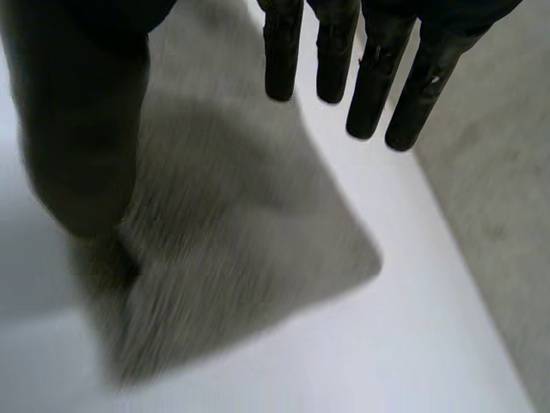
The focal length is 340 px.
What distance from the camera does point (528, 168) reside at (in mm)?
572

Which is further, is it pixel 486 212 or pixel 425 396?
pixel 486 212

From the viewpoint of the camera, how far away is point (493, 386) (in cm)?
51.4

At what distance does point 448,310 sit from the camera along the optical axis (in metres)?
0.514

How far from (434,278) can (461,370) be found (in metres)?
0.130

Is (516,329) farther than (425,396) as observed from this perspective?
Yes

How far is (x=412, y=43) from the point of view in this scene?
686 mm

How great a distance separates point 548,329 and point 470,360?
0.175m

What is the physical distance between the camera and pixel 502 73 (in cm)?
59.3

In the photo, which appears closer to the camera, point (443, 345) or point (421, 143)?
point (443, 345)

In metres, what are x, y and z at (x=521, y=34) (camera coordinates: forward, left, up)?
(0.575, -0.427, 0.289)

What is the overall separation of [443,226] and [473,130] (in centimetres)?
18.7

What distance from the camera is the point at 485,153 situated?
61.3 centimetres

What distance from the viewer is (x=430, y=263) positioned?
1.738 feet

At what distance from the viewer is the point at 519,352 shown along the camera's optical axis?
0.583 meters

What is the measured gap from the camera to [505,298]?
59.6cm

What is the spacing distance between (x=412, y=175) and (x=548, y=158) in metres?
0.210

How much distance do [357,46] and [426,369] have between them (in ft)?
2.066

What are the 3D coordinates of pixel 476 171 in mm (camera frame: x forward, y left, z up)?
(623, -379, 59)

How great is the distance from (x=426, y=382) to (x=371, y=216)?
21.9 centimetres

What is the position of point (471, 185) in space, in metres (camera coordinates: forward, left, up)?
(0.628, -0.372, 0.034)
